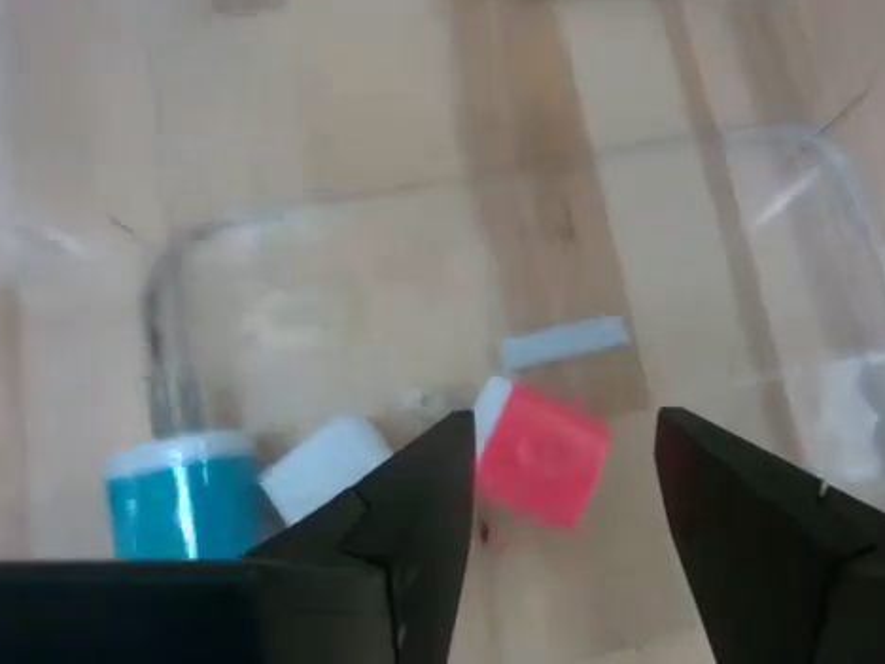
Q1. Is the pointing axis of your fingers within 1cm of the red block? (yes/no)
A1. no

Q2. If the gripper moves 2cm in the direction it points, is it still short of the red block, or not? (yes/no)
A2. yes

